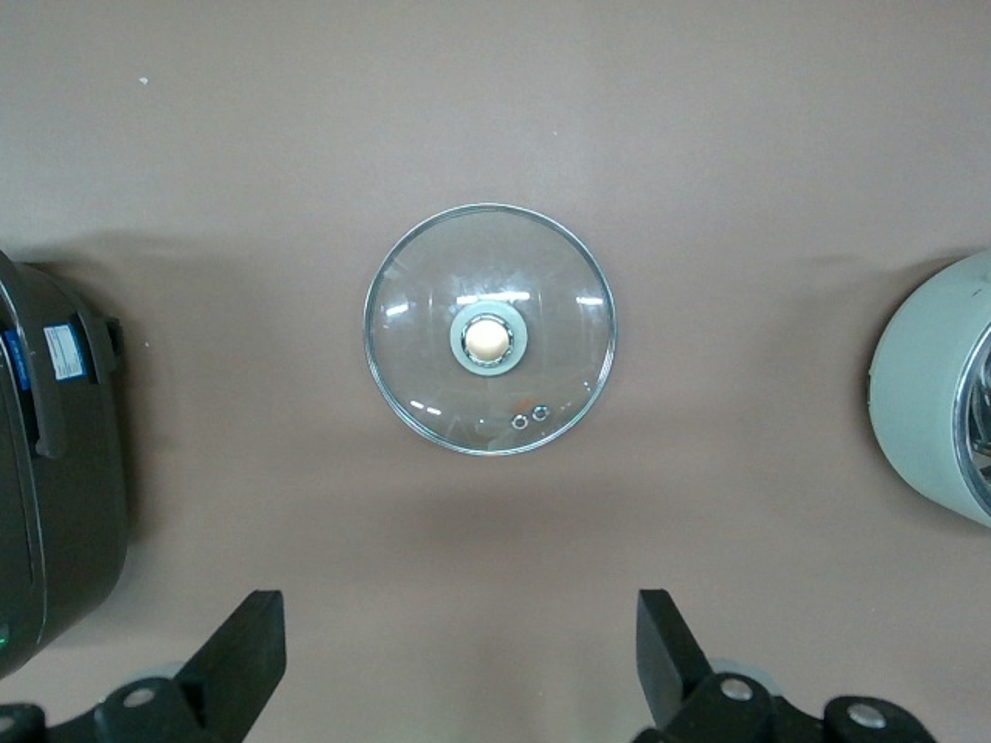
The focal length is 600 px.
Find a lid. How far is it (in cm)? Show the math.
Position in the image: (491, 330)
Opposite edges: (366, 329), (615, 329)
Apparent size = 615 - 366 = 249 px
Real size ≈ 23.7 cm
Depth = focal length × real size / apparent size = 600 × 23.7 / 249 = 57.1 cm
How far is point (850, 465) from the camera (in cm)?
58.1
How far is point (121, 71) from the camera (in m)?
0.547
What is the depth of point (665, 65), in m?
0.531
